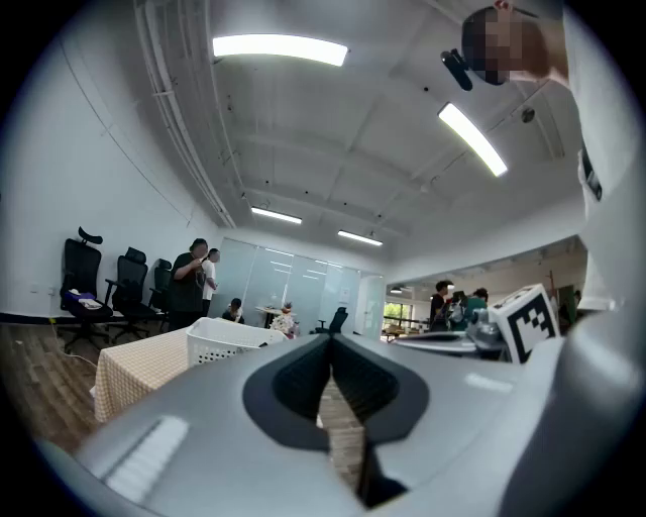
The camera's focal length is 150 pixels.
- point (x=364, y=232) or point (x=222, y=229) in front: Point (x=222, y=229)
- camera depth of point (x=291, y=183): 3.39 m
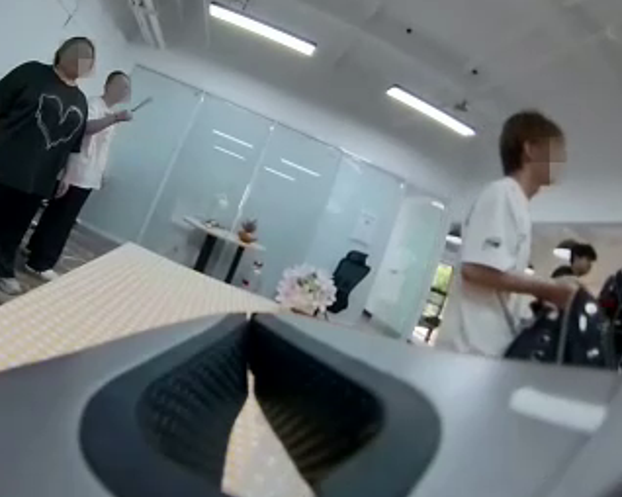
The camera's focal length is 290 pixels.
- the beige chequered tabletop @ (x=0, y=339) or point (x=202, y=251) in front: The beige chequered tabletop @ (x=0, y=339)
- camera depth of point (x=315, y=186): 3.82 m
